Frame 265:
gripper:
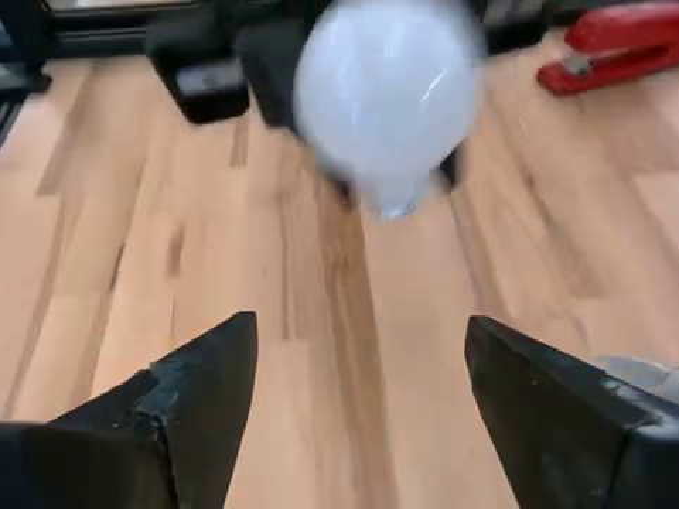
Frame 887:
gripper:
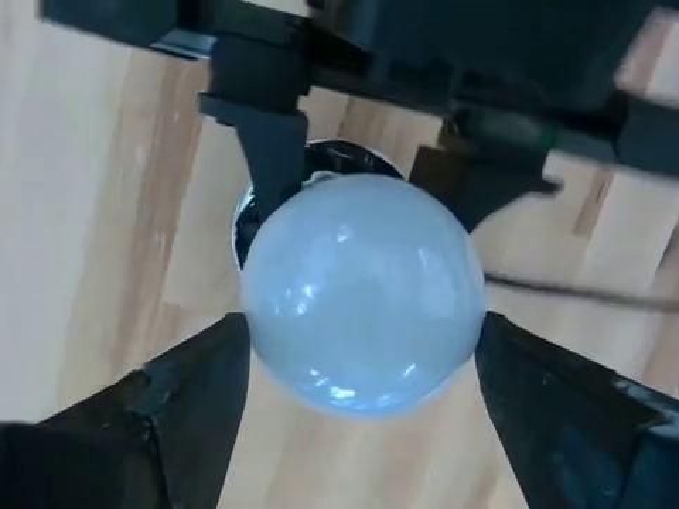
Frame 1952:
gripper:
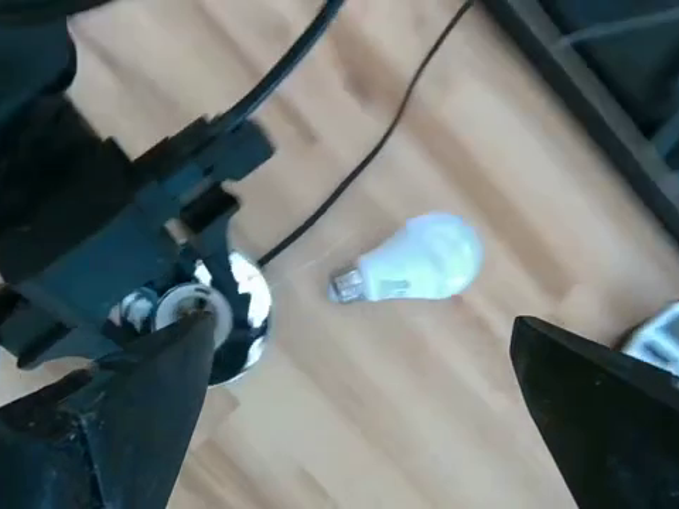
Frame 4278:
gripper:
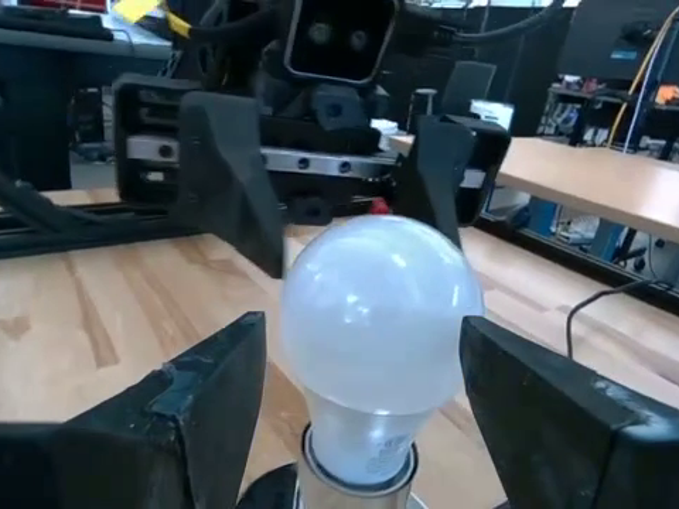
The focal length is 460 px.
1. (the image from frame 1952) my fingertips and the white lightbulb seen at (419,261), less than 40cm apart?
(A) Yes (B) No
(A) Yes
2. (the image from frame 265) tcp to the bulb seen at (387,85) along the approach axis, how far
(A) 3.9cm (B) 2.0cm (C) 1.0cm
(A) 3.9cm
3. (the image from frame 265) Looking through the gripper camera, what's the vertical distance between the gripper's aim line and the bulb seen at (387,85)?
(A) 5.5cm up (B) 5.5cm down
(A) 5.5cm up
